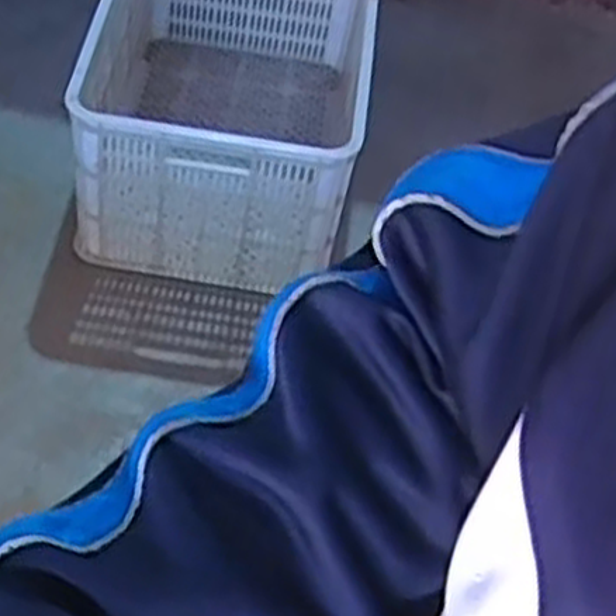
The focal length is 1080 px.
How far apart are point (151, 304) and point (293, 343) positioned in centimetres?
129.1

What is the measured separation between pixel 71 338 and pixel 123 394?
11.9cm

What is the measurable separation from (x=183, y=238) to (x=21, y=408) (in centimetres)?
35.4

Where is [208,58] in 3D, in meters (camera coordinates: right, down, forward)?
(-0.182, -0.458, 1.945)

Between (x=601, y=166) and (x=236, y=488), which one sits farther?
(x=236, y=488)

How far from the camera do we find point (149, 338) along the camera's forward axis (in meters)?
1.575

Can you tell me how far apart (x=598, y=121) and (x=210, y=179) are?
1.216m

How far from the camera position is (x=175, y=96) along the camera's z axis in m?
1.905

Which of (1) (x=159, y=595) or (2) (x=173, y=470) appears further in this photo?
(2) (x=173, y=470)

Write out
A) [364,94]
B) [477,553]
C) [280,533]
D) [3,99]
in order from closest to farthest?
[477,553], [280,533], [364,94], [3,99]

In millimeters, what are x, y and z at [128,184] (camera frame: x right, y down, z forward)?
(-255, -175, 1510)

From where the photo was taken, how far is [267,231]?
5.289 ft

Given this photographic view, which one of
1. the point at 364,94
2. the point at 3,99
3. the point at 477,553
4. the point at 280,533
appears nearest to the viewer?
the point at 477,553

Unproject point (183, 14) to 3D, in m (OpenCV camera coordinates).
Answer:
(-0.223, -0.527, 1.895)

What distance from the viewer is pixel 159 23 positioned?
1.909m

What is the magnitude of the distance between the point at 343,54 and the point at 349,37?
38 mm

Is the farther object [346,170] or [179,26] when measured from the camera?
[179,26]

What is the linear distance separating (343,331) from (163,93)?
1.614 m

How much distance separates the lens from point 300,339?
342mm

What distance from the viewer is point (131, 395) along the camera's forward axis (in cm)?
150.2

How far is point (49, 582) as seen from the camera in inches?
11.40

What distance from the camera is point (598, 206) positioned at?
268mm

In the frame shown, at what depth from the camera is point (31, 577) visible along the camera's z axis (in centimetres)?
28.9
